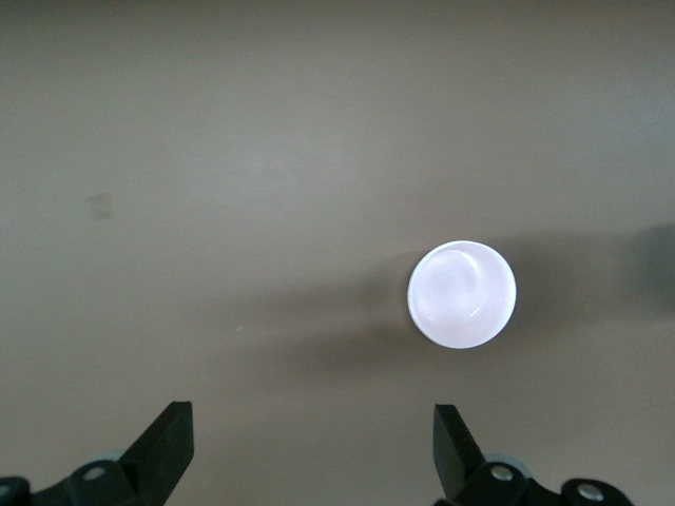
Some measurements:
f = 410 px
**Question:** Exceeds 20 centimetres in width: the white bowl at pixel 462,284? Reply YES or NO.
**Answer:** NO

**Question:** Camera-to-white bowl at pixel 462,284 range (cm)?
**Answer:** approximately 48.8 centimetres

